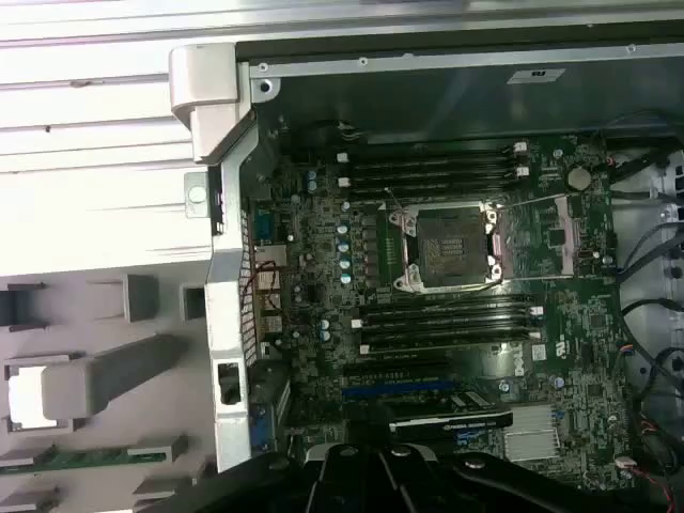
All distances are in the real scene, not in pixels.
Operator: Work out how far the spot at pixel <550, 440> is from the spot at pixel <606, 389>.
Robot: Best guess: 6.7 cm.
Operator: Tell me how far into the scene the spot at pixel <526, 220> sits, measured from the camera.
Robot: 36.3 cm from the camera.
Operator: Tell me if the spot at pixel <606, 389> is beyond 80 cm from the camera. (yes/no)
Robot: no
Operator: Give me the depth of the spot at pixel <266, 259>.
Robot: That's 32.7 cm.
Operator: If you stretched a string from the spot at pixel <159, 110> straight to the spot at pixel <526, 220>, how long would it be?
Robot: It comes to 33.8 cm.
